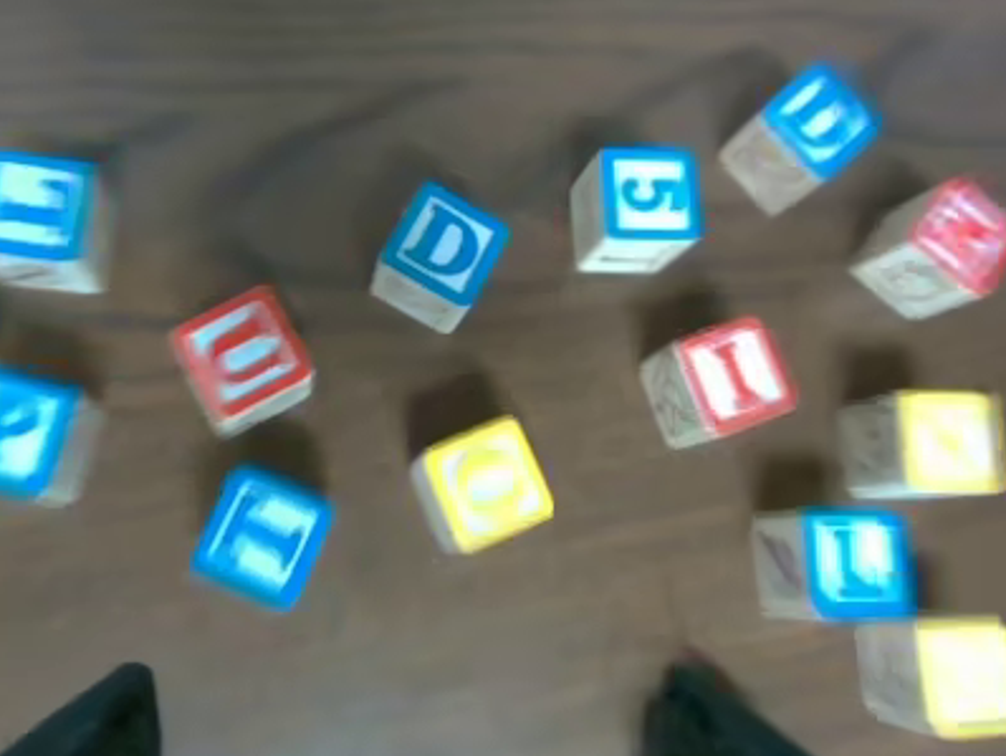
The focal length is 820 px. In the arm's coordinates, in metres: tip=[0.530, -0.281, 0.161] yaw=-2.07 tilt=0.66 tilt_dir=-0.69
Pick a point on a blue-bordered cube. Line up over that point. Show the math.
Blue-bordered cube: at (259, 534)
Spot straight below the gripper: (315, 631)
Error right in the image ≈ -0.018 m
Error up in the image ≈ 0.027 m
Image right, in the arm's axes = (cos(yaw), sin(yaw)) = (cos(-2.07), sin(-2.07)) = (-0.479, -0.878)
Image up, in the arm's axes = (-sin(yaw), cos(yaw)) = (0.878, -0.479)
Move = error right · image right + error up · image up = -0.018 · (-0.479, -0.878) + 0.027 · (0.878, -0.479) = (0.032, 0.003) m
Target = tip + move = (0.530, -0.281) + (0.032, 0.003) = (0.562, -0.278) m
Distance to move = √(0.032² + 0.003²) = 0.032 m
Lined up already (within 0.02 m)? 0.032 ≥ 0.02, so no
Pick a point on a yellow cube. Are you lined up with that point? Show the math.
Yellow cube: at (486, 481)
Spot straight below the gripper: (315, 631)
Error right in the image ≈ 0.045 m
Error up in the image ≈ 0.043 m
Image right, in the arm's axes = (cos(yaw), sin(yaw)) = (cos(-2.07), sin(-2.07)) = (-0.479, -0.878)
Image up, in the arm's axes = (-sin(yaw), cos(yaw)) = (0.878, -0.479)
Move = error right · image right + error up · image up = 0.045 · (-0.479, -0.878) + 0.043 · (0.878, -0.479) = (0.016, -0.060) m
Target = tip + move = (0.530, -0.281) + (0.016, -0.060) = (0.546, -0.341) m
Distance to move = √(0.016² + (-0.060)²) = 0.062 m
Lined up (within 0.02 m)? 0.062 ≥ 0.02, so no
